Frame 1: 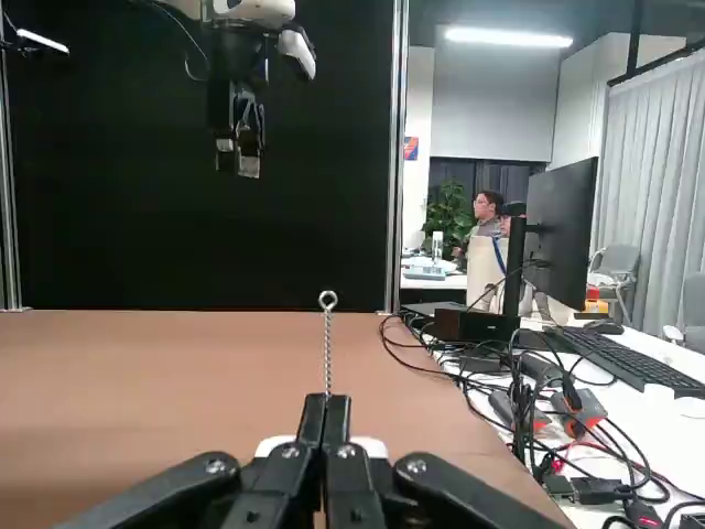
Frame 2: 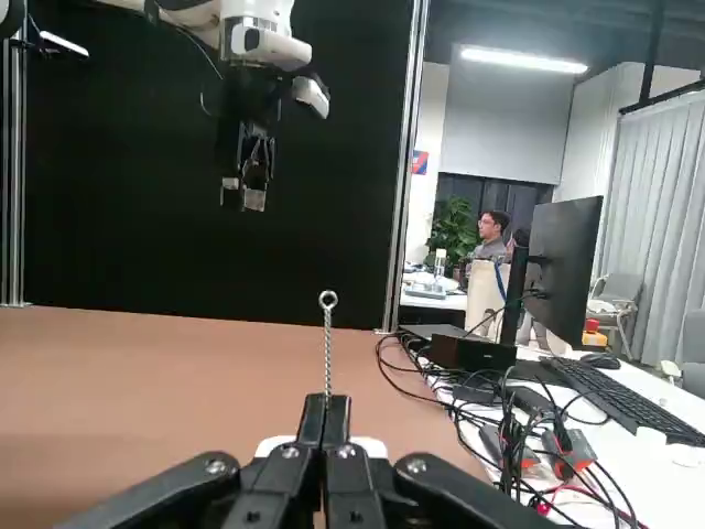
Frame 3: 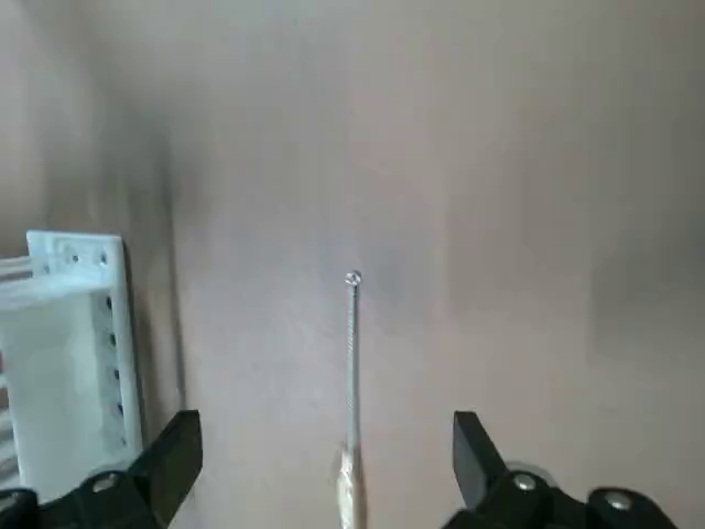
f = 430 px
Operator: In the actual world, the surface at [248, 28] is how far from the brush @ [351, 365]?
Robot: Around 19cm.
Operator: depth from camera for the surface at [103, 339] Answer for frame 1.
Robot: Around 101cm.
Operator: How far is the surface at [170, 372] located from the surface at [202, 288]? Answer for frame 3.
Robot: Around 7cm.
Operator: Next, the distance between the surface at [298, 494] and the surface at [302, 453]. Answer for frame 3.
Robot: Around 3cm.
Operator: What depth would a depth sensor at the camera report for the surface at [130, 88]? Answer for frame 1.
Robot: Around 123cm.
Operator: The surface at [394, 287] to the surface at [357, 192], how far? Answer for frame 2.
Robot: Around 32cm.
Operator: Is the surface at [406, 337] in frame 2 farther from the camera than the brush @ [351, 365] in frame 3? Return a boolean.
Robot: True
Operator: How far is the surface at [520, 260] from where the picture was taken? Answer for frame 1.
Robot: Around 115cm.
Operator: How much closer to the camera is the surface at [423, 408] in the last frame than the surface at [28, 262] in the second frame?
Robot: 106cm.
